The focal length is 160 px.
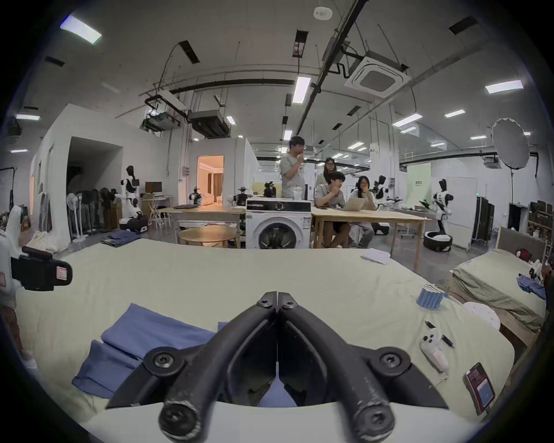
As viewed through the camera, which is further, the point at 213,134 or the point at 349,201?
the point at 213,134

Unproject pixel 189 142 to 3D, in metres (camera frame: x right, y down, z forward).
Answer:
(-3.529, -3.185, 5.552)

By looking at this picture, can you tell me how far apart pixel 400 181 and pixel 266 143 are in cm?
696.3

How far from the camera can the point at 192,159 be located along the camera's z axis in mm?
5826

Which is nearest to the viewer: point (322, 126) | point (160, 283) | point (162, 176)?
point (160, 283)

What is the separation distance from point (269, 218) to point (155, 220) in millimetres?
4098

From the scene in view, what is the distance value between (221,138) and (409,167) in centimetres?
690.0

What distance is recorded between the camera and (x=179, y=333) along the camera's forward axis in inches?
11.29

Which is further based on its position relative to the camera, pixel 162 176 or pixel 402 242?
pixel 162 176

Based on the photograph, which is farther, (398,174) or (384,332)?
(398,174)

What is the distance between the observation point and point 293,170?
1.997 metres

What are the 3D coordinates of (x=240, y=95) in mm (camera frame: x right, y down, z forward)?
(-1560, -5365, 5520)

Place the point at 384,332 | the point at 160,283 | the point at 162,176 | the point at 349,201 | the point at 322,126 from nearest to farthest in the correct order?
the point at 384,332 < the point at 160,283 < the point at 349,201 < the point at 162,176 < the point at 322,126

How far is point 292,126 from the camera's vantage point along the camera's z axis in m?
8.400

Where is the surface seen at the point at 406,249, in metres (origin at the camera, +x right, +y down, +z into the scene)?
(2.618, 0.573, 2.617)

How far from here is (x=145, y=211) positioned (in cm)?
368.9

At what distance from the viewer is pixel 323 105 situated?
6.075m

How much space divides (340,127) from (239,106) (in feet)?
18.824

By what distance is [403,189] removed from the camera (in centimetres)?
530.7

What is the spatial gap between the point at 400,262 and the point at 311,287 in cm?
241.5

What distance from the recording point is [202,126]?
14.999 feet

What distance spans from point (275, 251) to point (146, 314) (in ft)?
2.448

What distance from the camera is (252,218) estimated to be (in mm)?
1422
